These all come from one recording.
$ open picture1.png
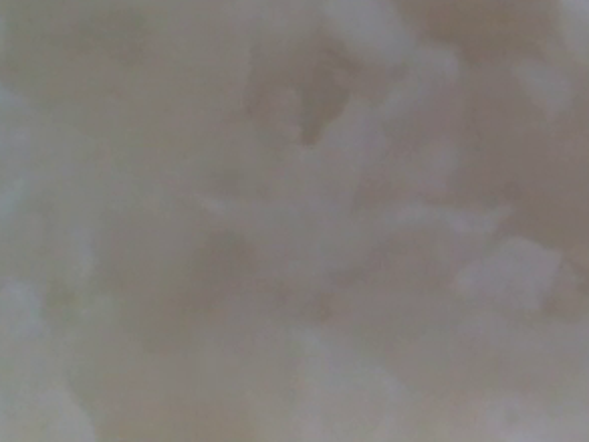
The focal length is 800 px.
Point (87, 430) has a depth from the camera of 14.4 centimetres.
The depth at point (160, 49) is 15.5 centimetres.
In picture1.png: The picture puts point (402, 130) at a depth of 15.5 centimetres.
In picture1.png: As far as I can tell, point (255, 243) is 15.0 centimetres from the camera.
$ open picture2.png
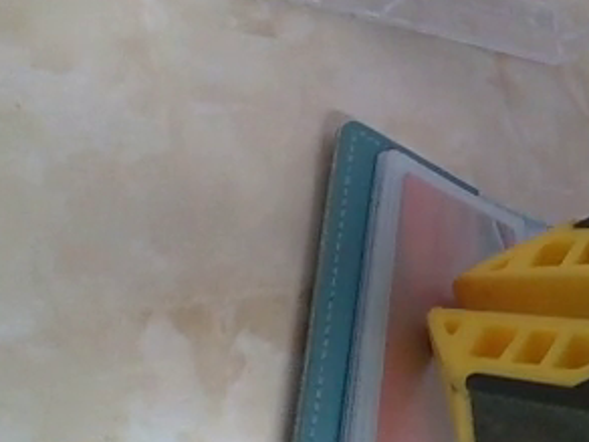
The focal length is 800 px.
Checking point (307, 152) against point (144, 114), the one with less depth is point (144, 114).
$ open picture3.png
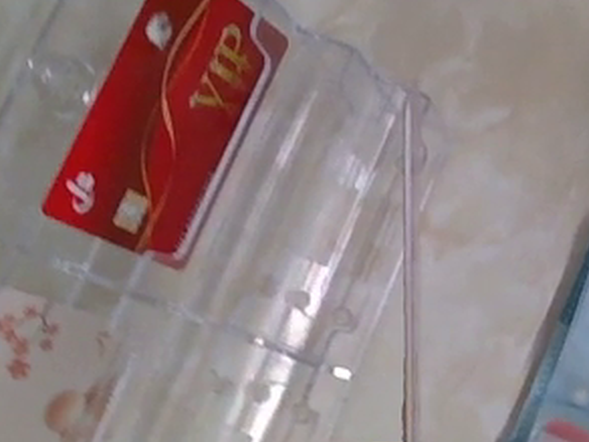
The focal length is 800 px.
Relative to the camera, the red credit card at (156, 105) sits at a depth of 24.1 centimetres.
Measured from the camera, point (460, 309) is 28.2 centimetres away.
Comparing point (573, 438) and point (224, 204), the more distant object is point (224, 204).
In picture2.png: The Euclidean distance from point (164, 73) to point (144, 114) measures 1.2 centimetres.
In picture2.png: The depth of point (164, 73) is 18.3 centimetres.
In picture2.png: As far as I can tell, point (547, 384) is 15.3 centimetres from the camera.
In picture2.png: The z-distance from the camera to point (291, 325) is 19.2 centimetres.
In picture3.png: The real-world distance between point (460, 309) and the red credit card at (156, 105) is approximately 12.6 centimetres.
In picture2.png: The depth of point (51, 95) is 16.6 centimetres.
